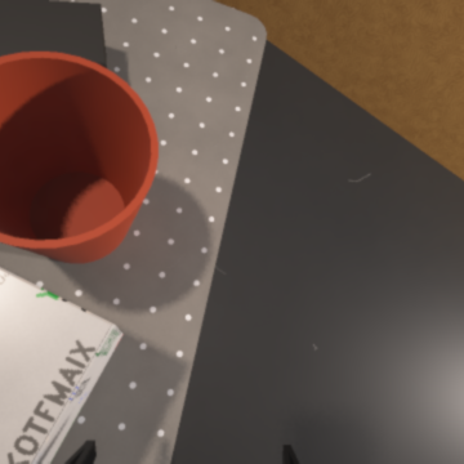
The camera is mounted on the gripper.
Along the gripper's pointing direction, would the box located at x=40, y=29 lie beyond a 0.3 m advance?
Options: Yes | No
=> No
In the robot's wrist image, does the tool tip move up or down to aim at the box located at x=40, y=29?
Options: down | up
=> up
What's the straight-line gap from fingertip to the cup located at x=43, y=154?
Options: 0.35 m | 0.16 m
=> 0.16 m
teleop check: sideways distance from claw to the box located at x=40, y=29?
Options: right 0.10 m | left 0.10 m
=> left 0.10 m
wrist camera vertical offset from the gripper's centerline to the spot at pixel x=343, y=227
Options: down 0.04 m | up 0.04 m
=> up 0.04 m
